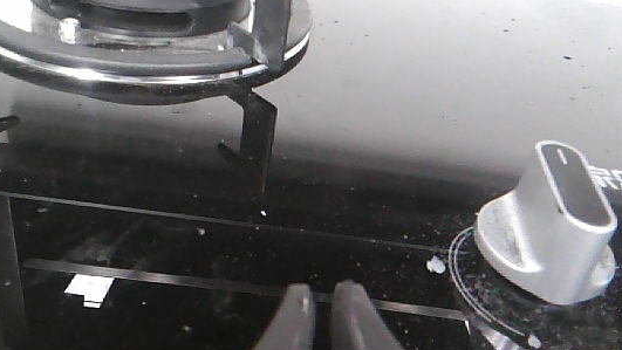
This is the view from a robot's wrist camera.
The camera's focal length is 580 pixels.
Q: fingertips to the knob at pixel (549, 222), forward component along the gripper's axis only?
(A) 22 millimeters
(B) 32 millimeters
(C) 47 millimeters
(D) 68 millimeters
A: (C)
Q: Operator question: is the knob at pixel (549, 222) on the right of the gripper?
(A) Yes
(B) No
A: (A)
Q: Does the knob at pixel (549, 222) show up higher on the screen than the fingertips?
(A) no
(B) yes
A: (B)
